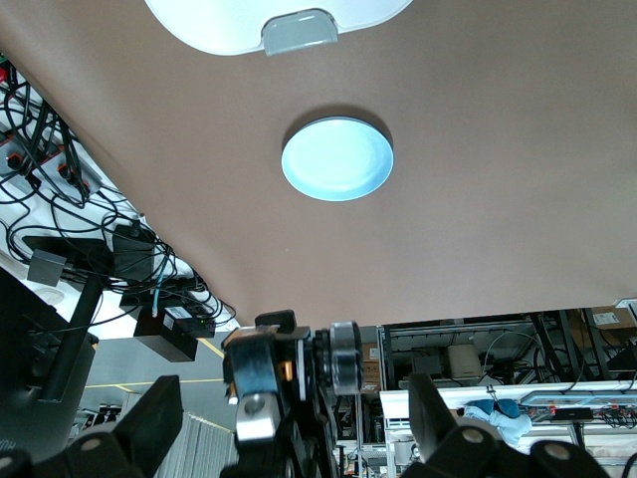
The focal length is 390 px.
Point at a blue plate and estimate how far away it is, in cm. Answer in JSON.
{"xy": [336, 159], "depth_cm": 66.4}
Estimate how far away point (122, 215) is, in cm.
81.3
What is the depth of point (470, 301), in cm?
113.3
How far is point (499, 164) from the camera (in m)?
0.679
